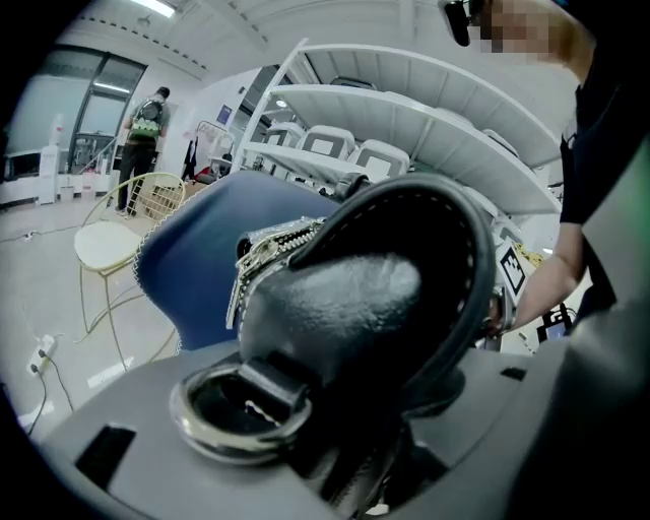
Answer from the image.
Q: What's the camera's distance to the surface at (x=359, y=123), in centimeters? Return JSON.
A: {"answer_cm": 82.6}
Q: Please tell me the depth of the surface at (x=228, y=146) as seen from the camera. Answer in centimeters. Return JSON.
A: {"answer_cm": 287.9}
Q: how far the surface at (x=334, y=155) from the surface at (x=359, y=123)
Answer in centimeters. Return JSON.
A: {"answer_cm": 41.8}
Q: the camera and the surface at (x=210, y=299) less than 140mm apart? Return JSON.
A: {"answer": false}
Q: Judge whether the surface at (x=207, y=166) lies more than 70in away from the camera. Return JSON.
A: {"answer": true}
